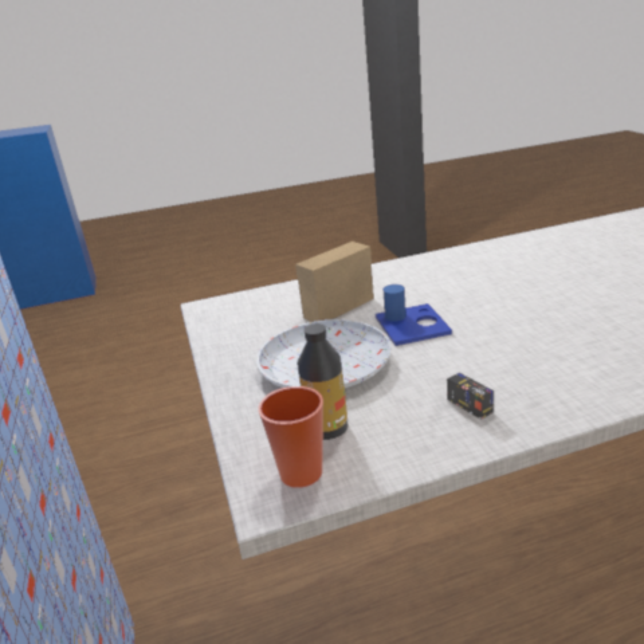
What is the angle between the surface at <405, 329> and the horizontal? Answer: About 0°
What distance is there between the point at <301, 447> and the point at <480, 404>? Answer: About 27.4 centimeters
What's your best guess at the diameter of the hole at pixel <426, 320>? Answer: About 4.0 centimeters
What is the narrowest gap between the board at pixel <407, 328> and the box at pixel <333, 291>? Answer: About 6.1 centimeters
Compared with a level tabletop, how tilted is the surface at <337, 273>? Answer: About 90°
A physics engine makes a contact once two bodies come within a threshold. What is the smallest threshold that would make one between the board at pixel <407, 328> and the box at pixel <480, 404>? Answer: About 17.8 centimeters
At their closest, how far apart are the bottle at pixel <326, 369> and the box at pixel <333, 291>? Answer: About 29.3 centimeters
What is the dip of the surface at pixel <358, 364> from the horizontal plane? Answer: About 0°
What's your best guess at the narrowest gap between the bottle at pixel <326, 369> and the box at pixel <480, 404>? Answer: About 15.5 centimeters
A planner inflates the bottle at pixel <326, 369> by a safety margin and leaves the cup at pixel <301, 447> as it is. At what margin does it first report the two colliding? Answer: About 3.1 centimeters
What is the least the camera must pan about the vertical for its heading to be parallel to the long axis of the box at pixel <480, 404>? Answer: About 31°
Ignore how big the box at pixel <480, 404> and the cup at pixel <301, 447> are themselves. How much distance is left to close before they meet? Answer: About 22.1 centimeters
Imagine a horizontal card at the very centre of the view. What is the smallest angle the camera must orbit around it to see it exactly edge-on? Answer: About 27°
